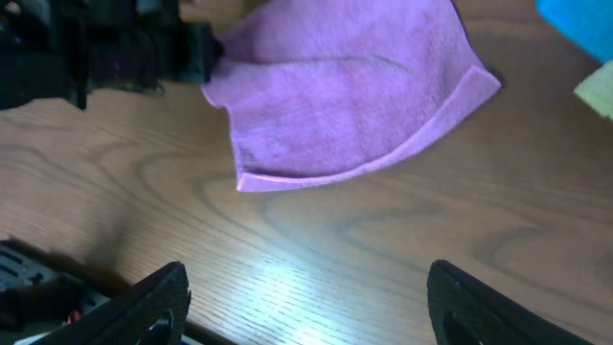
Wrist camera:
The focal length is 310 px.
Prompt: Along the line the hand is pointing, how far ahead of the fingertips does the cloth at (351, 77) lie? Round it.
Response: Measured along the approach axis, the fingertips are short of the cloth at (351, 77) by 29 centimetres.

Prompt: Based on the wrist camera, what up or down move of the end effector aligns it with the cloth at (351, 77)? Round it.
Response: The up/down offset of the cloth at (351, 77) from the tool axis, in the gripper's own frame, is 2 centimetres up.

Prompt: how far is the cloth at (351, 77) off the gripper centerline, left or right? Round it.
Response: In the left-right direction, the cloth at (351, 77) is displaced from the claw by 5 centimetres right.

